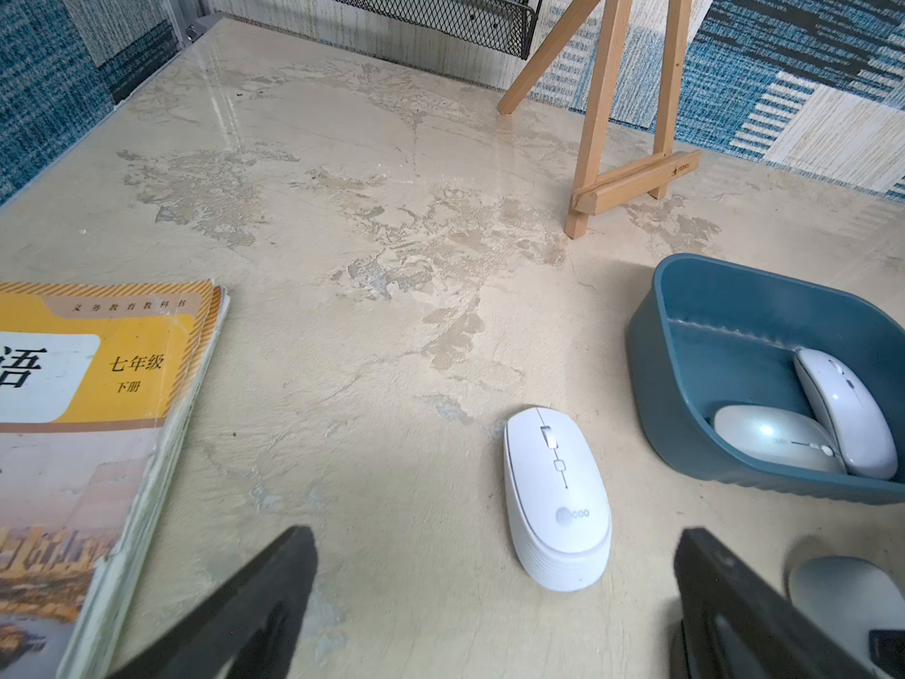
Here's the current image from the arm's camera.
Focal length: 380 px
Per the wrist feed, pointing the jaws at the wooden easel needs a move up.
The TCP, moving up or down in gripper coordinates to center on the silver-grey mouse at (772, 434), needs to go 0.099 metres down.
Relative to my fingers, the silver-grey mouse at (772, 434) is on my right.
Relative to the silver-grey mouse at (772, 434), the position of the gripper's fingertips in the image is lower.
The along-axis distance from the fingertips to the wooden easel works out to 0.286 metres.
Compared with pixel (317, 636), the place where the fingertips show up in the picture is higher.
